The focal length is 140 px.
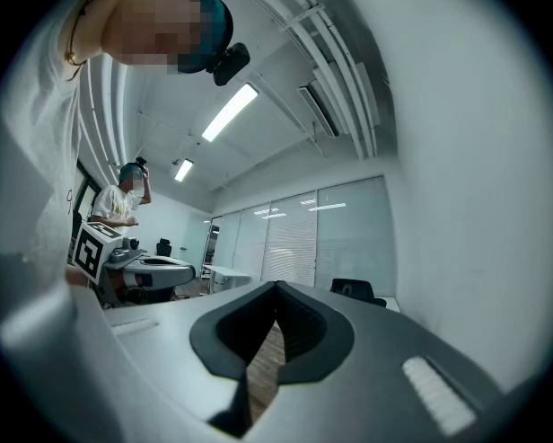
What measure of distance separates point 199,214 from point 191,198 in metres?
0.715

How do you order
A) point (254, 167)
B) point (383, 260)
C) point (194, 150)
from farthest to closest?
point (254, 167) > point (194, 150) > point (383, 260)

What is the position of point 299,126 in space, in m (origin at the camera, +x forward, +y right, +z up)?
(2.450, 0.470, 1.981)

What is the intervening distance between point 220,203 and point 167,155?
8.412 feet

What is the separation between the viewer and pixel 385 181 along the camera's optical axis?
1702 mm

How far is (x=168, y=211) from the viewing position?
4.136 m

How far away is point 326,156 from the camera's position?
254.2cm

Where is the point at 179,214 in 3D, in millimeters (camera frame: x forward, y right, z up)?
(4441, -3619, 250)

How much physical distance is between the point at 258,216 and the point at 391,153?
124.04 inches

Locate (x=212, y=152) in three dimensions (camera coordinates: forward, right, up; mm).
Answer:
(3261, -1755, 1872)

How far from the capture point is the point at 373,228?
5.675 ft

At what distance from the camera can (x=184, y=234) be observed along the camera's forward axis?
4.562 m

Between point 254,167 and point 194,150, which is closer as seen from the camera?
point 194,150

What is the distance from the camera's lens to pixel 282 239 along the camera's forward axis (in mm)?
2792

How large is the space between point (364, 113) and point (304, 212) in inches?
74.90

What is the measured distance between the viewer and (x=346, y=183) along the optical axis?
2.161 metres

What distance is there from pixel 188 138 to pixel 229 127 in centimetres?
118.0

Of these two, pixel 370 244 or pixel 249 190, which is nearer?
pixel 370 244

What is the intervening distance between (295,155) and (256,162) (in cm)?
109.6

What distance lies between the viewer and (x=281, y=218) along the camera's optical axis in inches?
115.99

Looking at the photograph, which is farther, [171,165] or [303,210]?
[171,165]

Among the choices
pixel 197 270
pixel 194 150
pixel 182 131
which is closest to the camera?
pixel 182 131

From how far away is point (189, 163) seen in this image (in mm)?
2833
